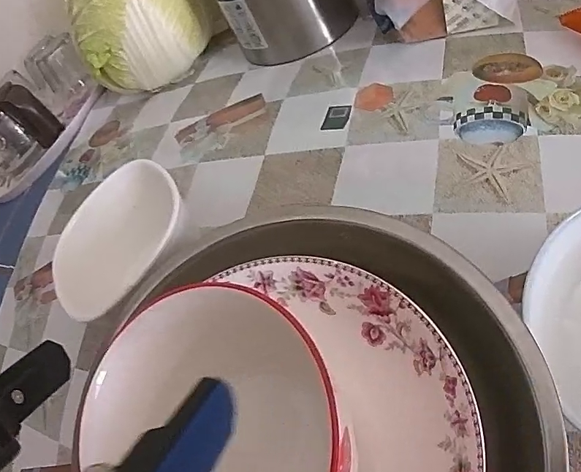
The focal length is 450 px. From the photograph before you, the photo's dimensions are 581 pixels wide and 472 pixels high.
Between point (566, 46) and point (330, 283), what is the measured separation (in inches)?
10.68

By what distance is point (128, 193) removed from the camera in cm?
32.1

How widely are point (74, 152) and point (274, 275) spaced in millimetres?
413

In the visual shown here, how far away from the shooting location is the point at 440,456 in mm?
150

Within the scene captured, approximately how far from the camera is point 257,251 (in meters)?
0.221

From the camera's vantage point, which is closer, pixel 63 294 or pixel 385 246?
pixel 385 246

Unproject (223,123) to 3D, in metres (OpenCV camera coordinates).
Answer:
(-0.063, -0.100, 0.392)

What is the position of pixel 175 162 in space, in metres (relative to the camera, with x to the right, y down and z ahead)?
(-0.105, -0.065, 0.391)

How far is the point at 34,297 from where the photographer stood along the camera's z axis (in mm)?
395

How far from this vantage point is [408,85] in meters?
0.321

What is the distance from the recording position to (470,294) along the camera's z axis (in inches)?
6.22

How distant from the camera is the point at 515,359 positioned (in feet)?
0.450

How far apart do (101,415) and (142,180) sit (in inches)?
7.22

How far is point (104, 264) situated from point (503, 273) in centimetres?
27.9

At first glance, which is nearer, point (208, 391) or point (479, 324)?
point (208, 391)

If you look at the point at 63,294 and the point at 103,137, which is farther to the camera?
the point at 103,137

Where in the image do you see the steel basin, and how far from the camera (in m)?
[544, 396], 0.125 m

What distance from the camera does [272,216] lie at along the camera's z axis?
0.731ft
